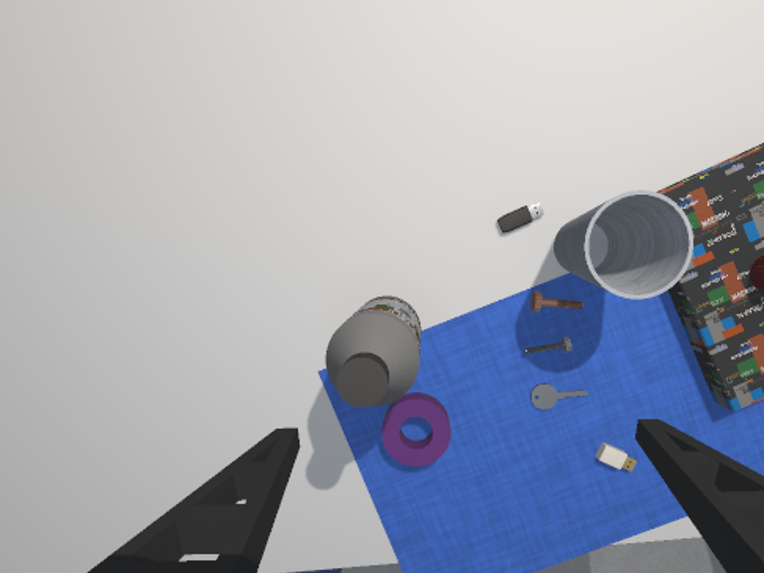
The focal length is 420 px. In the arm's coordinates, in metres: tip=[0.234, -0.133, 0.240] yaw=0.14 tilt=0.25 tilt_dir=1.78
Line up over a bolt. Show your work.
Bolt: pixel (551, 303)
Going straight down, the gripper lands at: (433, 290)
Error right in the picture ≈ 0.109 m
Error up in the picture ≈ -0.013 m
Picture right, in the arm's axes = (cos(yaw), sin(yaw)) = (cos(0.14), sin(0.14)) = (0.990, 0.140)
Picture up, in the arm's axes = (-sin(yaw), cos(yaw)) = (-0.140, 0.990)
Move = error right · picture right + error up · picture up = 0.109 · (0.990, 0.140) + (-0.013) · (-0.140, 0.990) = (0.110, 0.002) m
New position = tip + move = (0.234, -0.133) + (0.110, 0.002) = (0.344, -0.131) m
Distance to move = √(0.110² + 0.002²) = 0.110 m
Lined up already (within 0.02 m)? 0.110 ≥ 0.02, so no
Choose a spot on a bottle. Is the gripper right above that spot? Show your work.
Bottle: pixel (380, 343)
Going straight down, the gripper lands at: (433, 290)
Error right in the picture ≈ -0.038 m
Error up in the picture ≈ -0.020 m
Picture right, in the arm's axes = (cos(yaw), sin(yaw)) = (cos(0.14), sin(0.14)) = (0.990, 0.140)
Picture up, in the arm's axes = (-sin(yaw), cos(yaw)) = (-0.140, 0.990)
Move = error right · picture right + error up · picture up = -0.038 · (0.990, 0.140) + (-0.020) · (-0.140, 0.990) = (-0.035, -0.025) m
New position = tip + move = (0.234, -0.133) + (-0.035, -0.025) = (0.199, -0.158) m
Distance to move = √((-0.035)² + (-0.025)²) = 0.043 m
Lined up (within 0.02 m)? 0.043 ≥ 0.02, so no
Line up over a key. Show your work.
Key: pixel (551, 396)
Going straight down, the gripper lands at: (433, 290)
Error right in the picture ≈ 0.112 m
Error up in the picture ≈ -0.106 m
Picture right, in the arm's axes = (cos(yaw), sin(yaw)) = (cos(0.14), sin(0.14)) = (0.990, 0.140)
Picture up, in the arm's axes = (-sin(yaw), cos(yaw)) = (-0.140, 0.990)
Move = error right · picture right + error up · picture up = 0.112 · (0.990, 0.140) + (-0.106) · (-0.140, 0.990) = (0.126, -0.089) m
New position = tip + move = (0.234, -0.133) + (0.126, -0.089) = (0.360, -0.222) m
Distance to move = √(0.126² + (-0.089)²) = 0.154 m
Lined up already (within 0.02 m)? 0.154 ≥ 0.02, so no
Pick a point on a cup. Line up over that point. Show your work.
Cup: pixel (628, 244)
Going straight down, the gripper lands at: (433, 290)
Error right in the picture ≈ 0.169 m
Error up in the picture ≈ 0.041 m
Picture right, in the arm's axes = (cos(yaw), sin(yaw)) = (cos(0.14), sin(0.14)) = (0.990, 0.140)
Picture up, in the arm's axes = (-sin(yaw), cos(yaw)) = (-0.140, 0.990)
Move = error right · picture right + error up · picture up = 0.169 · (0.990, 0.140) + 0.041 · (-0.140, 0.990) = (0.162, 0.064) m
New position = tip + move = (0.234, -0.133) + (0.162, 0.064) = (0.396, -0.069) m
Distance to move = √(0.162² + 0.064²) = 0.174 m
Lined up already (within 0.02 m)? 0.174 ≥ 0.02, so no
